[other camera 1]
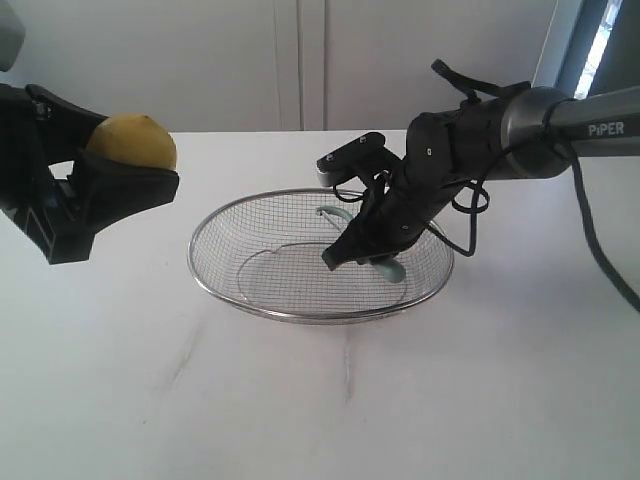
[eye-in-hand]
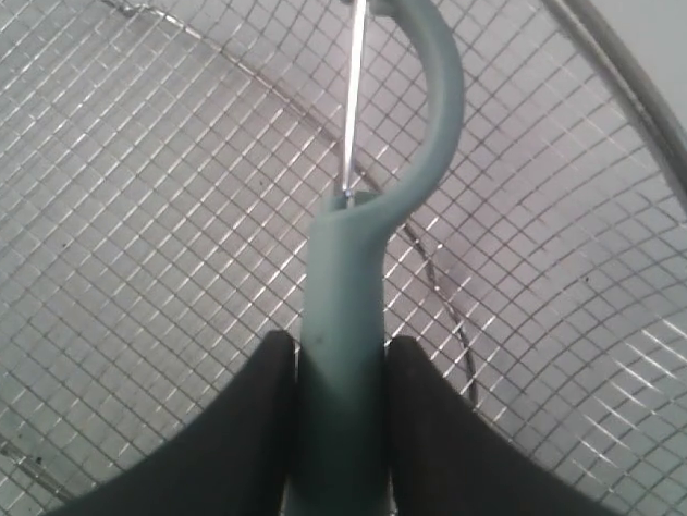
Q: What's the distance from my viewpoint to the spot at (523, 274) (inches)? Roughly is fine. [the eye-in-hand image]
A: 7
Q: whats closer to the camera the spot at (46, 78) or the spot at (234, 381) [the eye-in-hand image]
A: spot at (234, 381)
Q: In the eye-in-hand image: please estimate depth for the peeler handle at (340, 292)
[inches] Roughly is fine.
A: 4
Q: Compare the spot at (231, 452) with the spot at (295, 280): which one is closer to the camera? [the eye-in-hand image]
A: spot at (231, 452)
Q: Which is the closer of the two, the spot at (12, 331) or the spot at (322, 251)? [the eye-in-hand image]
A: spot at (322, 251)
